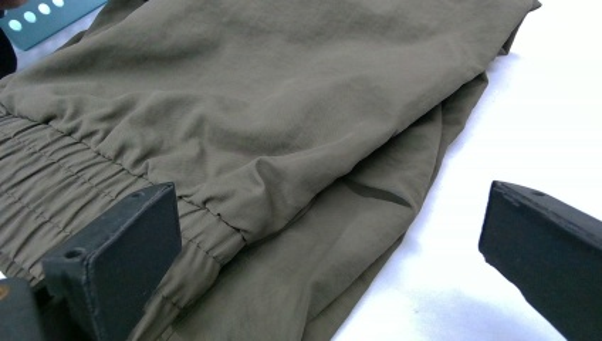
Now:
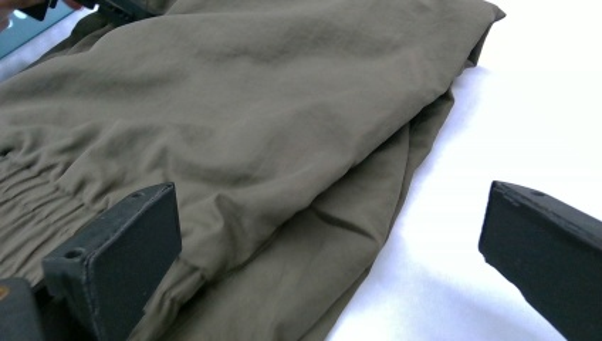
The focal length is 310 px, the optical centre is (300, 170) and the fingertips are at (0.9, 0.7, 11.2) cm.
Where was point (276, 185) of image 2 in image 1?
[316, 152]
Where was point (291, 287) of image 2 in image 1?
[327, 251]
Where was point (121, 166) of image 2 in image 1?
[158, 135]
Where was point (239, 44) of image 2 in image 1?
[274, 21]
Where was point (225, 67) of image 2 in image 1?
[257, 42]
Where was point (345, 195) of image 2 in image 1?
[381, 166]
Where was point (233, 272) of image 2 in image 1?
[268, 239]
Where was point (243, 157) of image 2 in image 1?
[281, 126]
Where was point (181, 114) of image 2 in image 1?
[217, 89]
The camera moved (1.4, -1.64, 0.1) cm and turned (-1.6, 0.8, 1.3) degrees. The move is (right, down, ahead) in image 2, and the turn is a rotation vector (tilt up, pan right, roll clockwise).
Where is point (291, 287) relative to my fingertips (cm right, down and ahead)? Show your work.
In image 1: (327, 251)
Lens distortion: small
Without the rotation = (327, 251) rotated by (1.6, -0.8, -1.3) degrees = (324, 241)
Parallax in y = 241 - 287 = -46 px
Pixels from centre = 241 - 170 = 71 px
Depth = (focal length · move down - pixels from centre · move ahead) / parallax = (310 · (-1.64) - 71 · 0.1) / (-46) = (-508.4 - 7.1) / (-46) = -515.5 / (-46) = 11.2 cm
Right of the camera = (x - centre x) · depth / focal length = (291 - 300) · 11.2 / 310 = -0.3 cm
Down from the camera = (y - centre y) · depth / focal length = (287 - 170) · 11.2 / 310 = 4.2 cm
From the fingertips = (right, down, depth) - fingertips = (-0.3, 4.2, 11.2) - (0.9, 0.7, 11.2) = (-1.2, 3.5, 0.0) cm
Would the fingertips close on that exact spot? no
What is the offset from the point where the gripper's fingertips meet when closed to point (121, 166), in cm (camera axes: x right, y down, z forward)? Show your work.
In image 1: (158, 135)
Lens distortion: small
Without the rotation = (158, 135) rotated by (1.6, -0.8, -1.3) degrees = (151, 129)
Parallax in y = 129 - 166 = -37 px
Pixels from centre = 129 - 170 = -41 px
Depth = (focal length · move down - pixels from centre · move ahead) / parallax = (310 · (-1.64) - (-41) · 0.1) / (-37) = (-508.4 - (-4.1)) / (-37) = -504.3 / (-37) = 13.6 cm
Right of the camera = (x - centre x) · depth / focal length = (121 - 300) · 13.6 / 310 = -7.9 cm
Down from the camera = (y - centre y) · depth / focal length = (166 - 170) · 13.6 / 310 = -0.2 cm
From the fingertips = (right, down, depth) - fingertips = (-7.9, -0.2, 13.6) - (0.9, 0.7, 11.2) = (-8.8, -0.9, 2.4) cm
Would the fingertips close on that exact spot? no
